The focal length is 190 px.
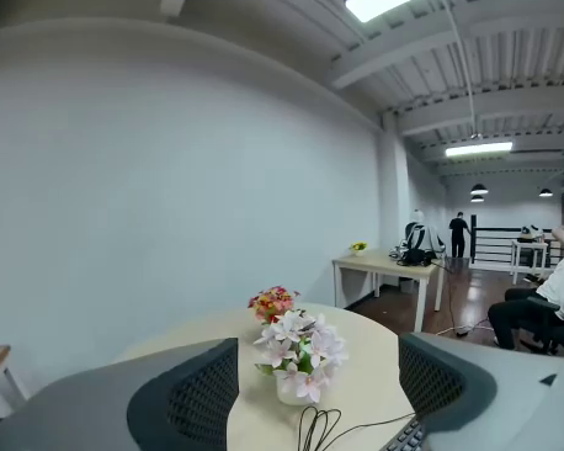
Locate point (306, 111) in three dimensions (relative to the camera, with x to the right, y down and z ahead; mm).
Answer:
(201, -1147, 1733)

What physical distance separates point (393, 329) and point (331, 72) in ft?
9.457

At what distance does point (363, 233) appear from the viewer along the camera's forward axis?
2.302m

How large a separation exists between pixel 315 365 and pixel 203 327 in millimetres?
671

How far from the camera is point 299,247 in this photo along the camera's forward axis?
1689 millimetres

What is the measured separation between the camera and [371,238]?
242.1cm

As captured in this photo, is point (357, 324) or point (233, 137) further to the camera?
point (233, 137)

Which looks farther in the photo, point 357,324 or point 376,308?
point 376,308

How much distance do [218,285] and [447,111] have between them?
11.543 ft

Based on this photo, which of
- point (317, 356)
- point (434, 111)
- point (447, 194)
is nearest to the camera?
point (317, 356)

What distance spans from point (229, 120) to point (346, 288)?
6.887 feet

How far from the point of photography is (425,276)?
3.694 feet

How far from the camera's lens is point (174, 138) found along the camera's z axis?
1124 mm

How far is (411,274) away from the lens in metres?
1.212

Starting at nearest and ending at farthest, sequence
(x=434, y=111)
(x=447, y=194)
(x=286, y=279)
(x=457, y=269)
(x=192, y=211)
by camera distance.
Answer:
1. (x=192, y=211)
2. (x=286, y=279)
3. (x=434, y=111)
4. (x=457, y=269)
5. (x=447, y=194)

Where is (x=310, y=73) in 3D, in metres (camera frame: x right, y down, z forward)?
(0.220, -1.533, 1.602)

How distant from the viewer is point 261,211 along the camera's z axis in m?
1.483

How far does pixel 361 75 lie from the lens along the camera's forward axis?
1520mm

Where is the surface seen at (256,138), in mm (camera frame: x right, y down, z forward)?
(-213, -686, 1449)

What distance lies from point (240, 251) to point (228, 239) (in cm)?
13.0

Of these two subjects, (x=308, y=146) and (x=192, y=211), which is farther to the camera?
(x=308, y=146)

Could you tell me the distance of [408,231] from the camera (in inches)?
69.04

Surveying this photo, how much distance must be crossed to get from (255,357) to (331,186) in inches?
69.22
